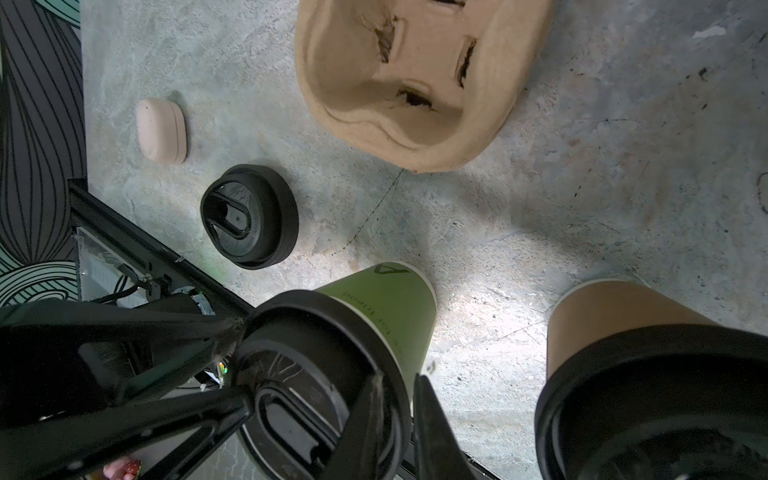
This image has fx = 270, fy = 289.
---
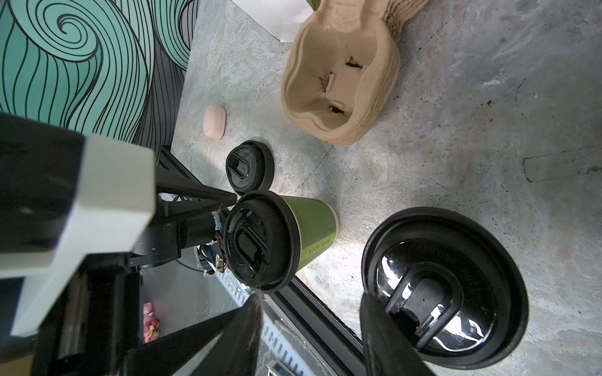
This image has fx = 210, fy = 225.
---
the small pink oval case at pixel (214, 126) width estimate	4 cm.
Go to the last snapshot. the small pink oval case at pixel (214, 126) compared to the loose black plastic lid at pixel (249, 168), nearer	The loose black plastic lid.
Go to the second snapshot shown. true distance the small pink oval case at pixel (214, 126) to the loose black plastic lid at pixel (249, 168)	13 cm.
